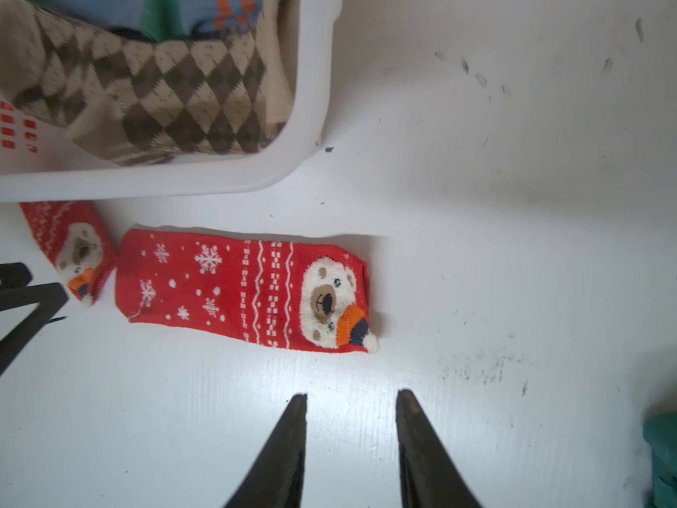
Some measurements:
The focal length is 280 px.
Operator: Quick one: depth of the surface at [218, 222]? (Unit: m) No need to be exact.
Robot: The camera is 0.24 meters from the surface at [218, 222].
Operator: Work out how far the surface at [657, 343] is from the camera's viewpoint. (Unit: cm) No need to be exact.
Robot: 17 centimeters, roughly.
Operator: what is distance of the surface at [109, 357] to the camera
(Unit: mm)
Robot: 274 millimeters, roughly.
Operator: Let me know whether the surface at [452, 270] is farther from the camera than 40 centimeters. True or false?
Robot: False.
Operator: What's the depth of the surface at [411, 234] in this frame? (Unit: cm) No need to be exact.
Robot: Close to 20 centimeters.
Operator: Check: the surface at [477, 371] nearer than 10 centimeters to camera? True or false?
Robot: False.
